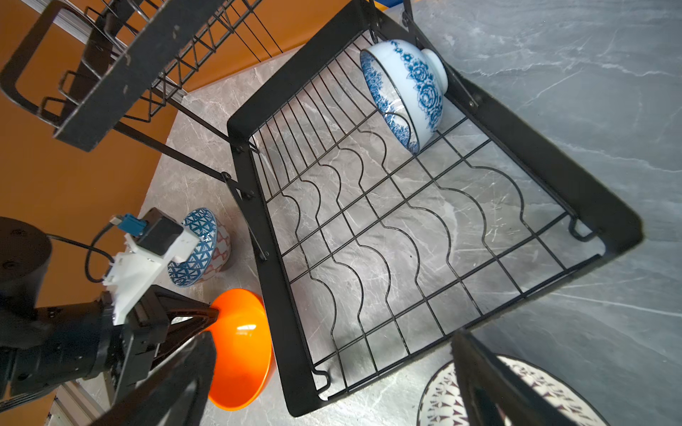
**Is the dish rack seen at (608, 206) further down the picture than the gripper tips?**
no

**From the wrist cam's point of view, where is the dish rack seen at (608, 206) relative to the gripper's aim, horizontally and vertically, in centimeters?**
18.7 centimeters right and 1.5 centimeters up

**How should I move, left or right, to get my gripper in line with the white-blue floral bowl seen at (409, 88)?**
right

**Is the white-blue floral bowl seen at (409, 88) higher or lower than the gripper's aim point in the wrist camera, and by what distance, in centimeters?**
8.0 centimeters up

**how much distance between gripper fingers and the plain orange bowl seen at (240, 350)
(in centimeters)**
26.9 centimeters

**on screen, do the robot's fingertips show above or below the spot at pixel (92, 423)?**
above

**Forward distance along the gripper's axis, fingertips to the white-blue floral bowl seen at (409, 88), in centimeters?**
16.7 centimeters

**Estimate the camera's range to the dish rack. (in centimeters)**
16.0 centimeters

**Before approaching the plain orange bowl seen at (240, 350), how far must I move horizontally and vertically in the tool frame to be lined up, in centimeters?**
11.5 centimeters left and 20.3 centimeters down

